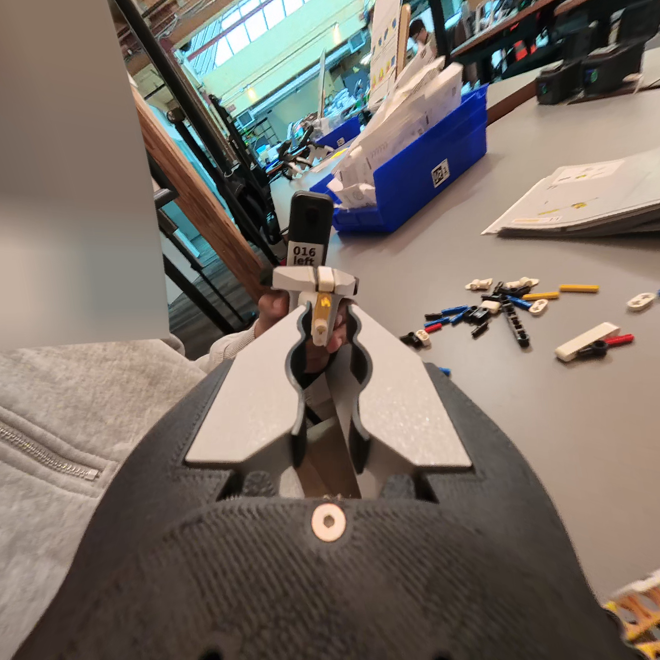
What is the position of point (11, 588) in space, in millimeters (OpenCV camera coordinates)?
(-147, 119, 128)

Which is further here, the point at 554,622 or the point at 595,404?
the point at 595,404

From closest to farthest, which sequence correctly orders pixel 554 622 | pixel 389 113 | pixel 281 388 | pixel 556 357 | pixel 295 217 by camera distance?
pixel 554 622
pixel 281 388
pixel 556 357
pixel 295 217
pixel 389 113

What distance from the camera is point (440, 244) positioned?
371 mm

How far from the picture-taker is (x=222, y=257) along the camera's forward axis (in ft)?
5.965

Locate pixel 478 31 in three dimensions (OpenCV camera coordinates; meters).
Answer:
(1.115, -2.261, 2.094)

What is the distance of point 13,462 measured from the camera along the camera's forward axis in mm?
150

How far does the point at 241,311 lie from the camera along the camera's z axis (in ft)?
8.466

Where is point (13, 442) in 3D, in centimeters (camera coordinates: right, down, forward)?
(-17.6, 6.2, 15.5)

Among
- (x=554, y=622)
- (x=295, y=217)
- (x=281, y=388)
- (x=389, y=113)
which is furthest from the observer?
(x=389, y=113)

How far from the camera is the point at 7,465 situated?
5.84 inches

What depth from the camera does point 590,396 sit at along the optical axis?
16.6cm

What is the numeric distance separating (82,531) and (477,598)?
0.687ft

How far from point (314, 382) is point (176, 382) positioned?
0.443ft

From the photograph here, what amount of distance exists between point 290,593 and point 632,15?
812 mm

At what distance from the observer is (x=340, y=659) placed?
37 mm

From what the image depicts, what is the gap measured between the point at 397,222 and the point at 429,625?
0.488m

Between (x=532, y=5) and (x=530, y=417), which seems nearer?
(x=530, y=417)

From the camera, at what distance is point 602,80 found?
1.484 ft

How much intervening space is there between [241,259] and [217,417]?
1.922 meters

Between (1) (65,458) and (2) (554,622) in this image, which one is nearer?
(2) (554,622)

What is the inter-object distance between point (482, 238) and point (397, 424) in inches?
13.40

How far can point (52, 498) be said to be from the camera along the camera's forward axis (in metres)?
0.155
